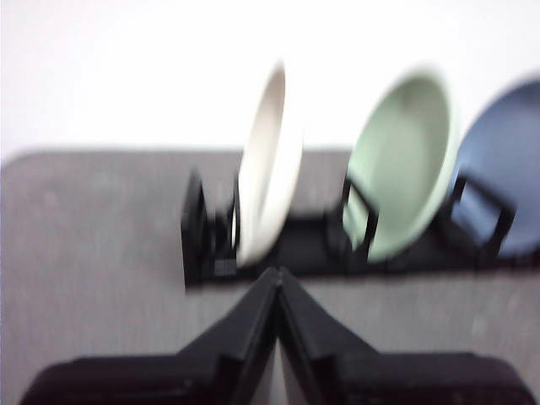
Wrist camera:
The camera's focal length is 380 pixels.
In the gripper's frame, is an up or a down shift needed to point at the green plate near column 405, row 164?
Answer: down
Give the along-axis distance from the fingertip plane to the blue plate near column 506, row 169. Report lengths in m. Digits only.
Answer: 0.345
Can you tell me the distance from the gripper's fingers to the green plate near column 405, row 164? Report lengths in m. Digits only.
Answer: 0.335
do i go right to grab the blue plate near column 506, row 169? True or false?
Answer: true
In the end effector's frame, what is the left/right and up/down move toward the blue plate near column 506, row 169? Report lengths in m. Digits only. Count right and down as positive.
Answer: [0.284, 0.055]
